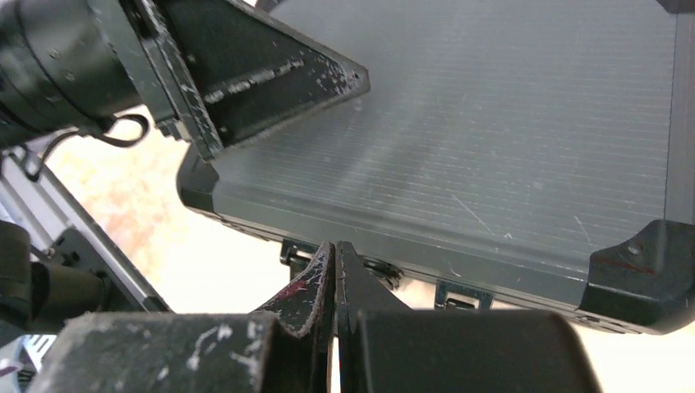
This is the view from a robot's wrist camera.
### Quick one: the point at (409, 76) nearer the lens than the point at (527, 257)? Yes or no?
No

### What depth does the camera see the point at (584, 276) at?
0.166 metres

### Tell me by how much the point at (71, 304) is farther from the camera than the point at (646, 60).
0.120 metres

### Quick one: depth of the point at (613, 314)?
0.162 metres

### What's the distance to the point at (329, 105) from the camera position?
0.177 metres

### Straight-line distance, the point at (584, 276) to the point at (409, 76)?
0.159 metres

